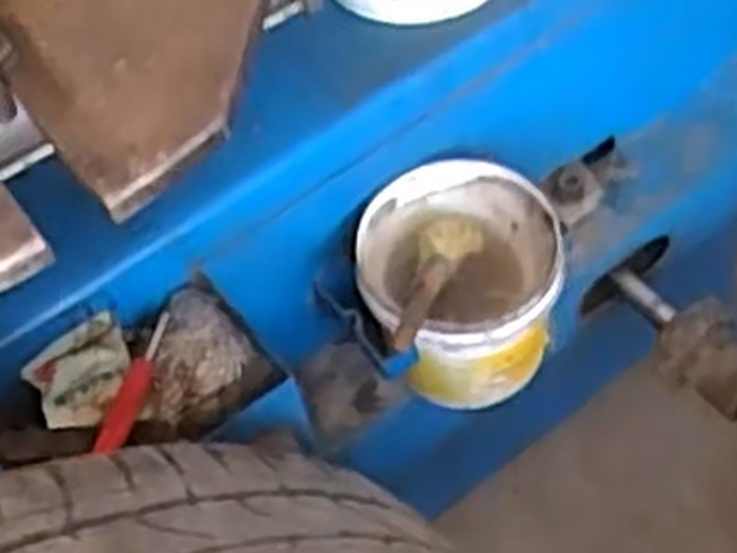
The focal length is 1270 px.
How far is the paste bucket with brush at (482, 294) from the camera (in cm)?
79.6
